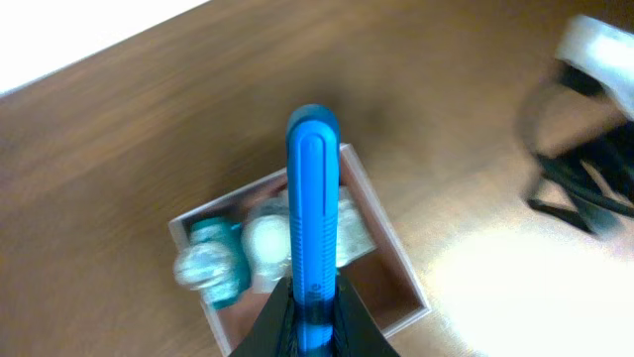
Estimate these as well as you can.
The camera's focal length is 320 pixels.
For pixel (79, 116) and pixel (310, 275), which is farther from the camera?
pixel (79, 116)
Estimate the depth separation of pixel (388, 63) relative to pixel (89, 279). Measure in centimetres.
10.0 cm
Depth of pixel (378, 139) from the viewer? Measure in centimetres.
45.0 cm
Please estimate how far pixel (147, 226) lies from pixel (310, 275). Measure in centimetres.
38.4 cm
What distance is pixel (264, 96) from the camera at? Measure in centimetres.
44.7 cm
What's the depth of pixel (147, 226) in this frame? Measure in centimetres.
39.6 cm
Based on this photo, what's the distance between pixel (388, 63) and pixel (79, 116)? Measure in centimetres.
43.1 cm
